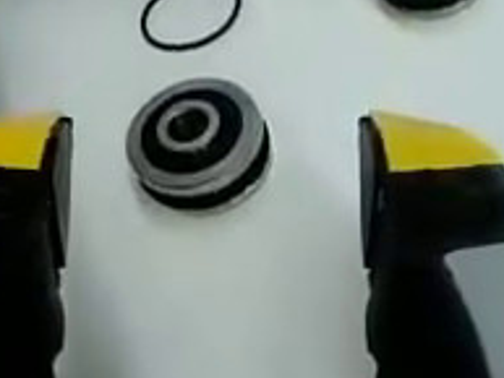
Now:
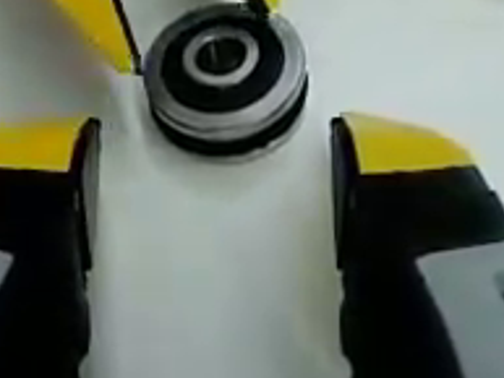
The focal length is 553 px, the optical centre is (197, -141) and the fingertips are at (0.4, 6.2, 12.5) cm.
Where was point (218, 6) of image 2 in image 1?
[183, 83]
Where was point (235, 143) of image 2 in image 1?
[209, 196]
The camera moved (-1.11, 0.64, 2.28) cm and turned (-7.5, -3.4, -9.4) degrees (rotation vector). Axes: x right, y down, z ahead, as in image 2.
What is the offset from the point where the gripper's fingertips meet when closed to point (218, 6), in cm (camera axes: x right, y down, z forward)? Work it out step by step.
Match in image 1: (183, 83)
Lens distortion: too large to triangulate
Depth ≈ 14.8 cm
Right of the camera ≈ 0.6 cm
Down from the camera ≈ 4.1 cm
Offset = (right, down, depth) - fingertips = (0.6, 4.1, 14.8) - (0.4, 6.2, 12.5) = (0.2, -2.1, 2.3) cm
Between the fingers? no
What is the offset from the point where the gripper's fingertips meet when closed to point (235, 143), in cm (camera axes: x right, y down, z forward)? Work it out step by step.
Match in image 1: (209, 196)
Lens distortion: too large to triangulate
Depth ≈ 11.9 cm
Right of the camera ≈ 0.9 cm
Down from the camera ≈ 6.8 cm
Offset = (right, down, depth) - fingertips = (0.9, 6.8, 11.9) - (0.4, 6.2, 12.5) = (0.5, 0.6, -0.6) cm
Between the fingers? yes
